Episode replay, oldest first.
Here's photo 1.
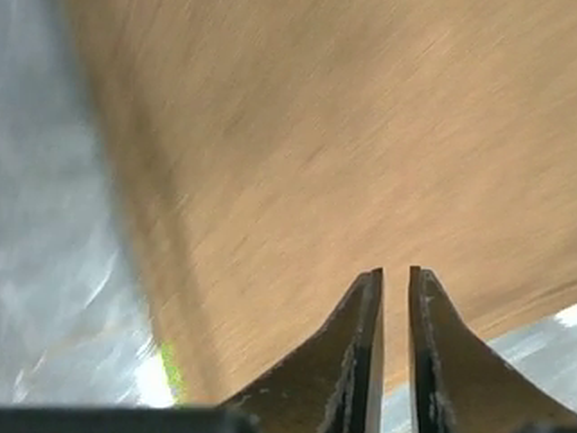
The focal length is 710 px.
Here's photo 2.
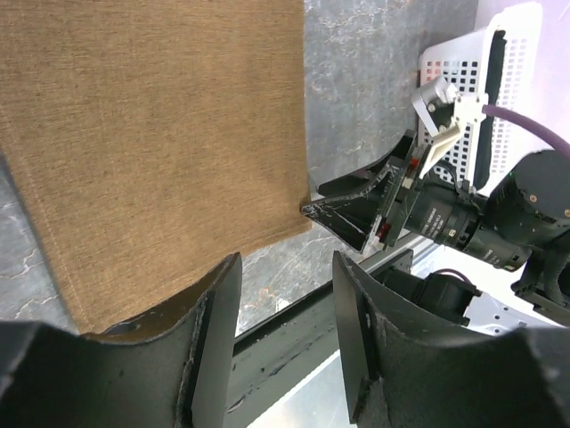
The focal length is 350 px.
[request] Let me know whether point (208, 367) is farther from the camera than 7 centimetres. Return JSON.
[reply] {"result": true}
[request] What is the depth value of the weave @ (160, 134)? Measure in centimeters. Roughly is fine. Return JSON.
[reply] {"result_cm": 26}
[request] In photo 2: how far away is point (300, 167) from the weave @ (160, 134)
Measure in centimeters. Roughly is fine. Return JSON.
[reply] {"result_cm": 16}
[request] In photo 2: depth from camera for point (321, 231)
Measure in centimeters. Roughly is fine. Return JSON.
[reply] {"result_cm": 45}
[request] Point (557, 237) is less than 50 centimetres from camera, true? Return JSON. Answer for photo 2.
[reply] {"result": true}
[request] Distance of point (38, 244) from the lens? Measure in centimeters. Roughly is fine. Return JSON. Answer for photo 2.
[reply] {"result_cm": 22}
